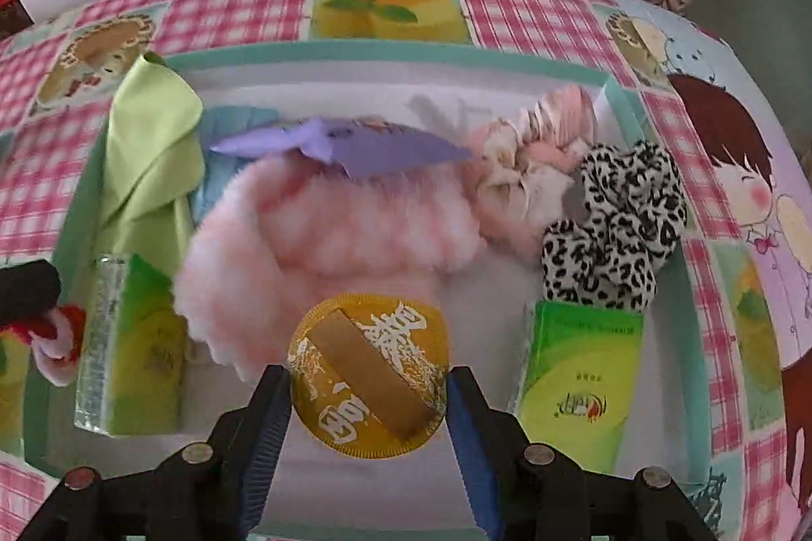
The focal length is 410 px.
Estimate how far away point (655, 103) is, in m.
0.228
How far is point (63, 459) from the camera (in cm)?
13.6
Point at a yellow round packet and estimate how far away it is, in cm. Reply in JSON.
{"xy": [409, 335], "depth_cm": 11.9}
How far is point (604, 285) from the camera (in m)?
0.143
